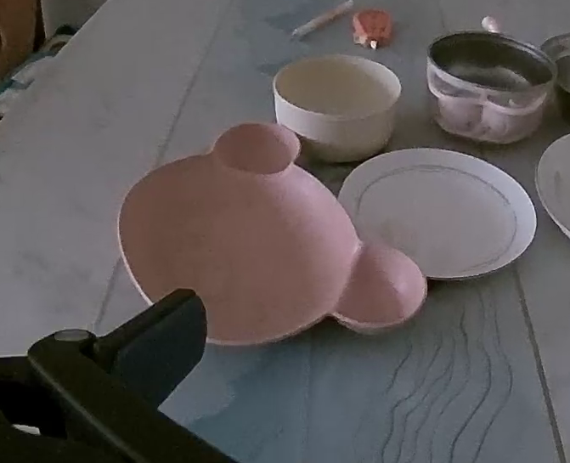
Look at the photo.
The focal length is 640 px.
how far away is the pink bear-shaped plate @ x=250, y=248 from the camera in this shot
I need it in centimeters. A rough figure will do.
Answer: About 48 centimeters.
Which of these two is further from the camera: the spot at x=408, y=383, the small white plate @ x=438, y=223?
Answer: The small white plate @ x=438, y=223.
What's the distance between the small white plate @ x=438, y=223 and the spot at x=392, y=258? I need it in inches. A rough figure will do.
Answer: About 4 inches.
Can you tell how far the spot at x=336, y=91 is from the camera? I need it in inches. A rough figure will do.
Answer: About 23 inches.
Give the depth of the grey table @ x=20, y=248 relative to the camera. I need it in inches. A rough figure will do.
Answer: About 19 inches.
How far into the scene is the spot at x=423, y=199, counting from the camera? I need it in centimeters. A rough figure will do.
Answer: About 52 centimeters.
